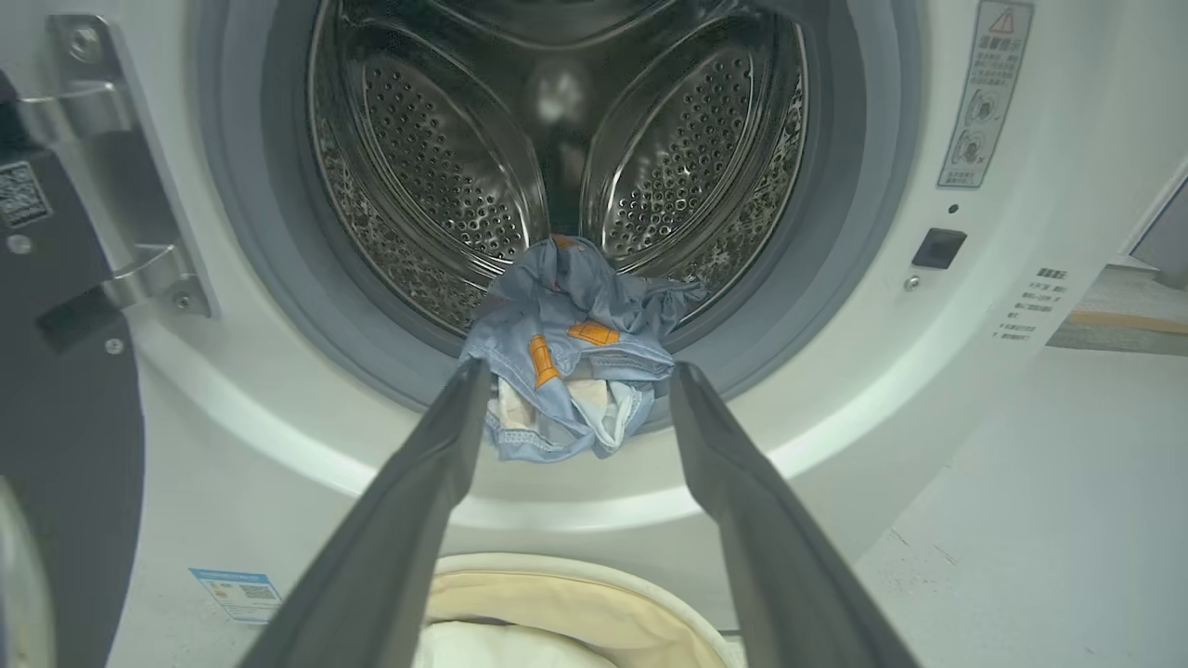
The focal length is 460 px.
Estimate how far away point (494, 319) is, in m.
0.359
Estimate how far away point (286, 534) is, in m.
0.350
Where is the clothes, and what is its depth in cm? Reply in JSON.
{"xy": [567, 342], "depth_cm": 33.7}
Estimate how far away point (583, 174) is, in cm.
58.0
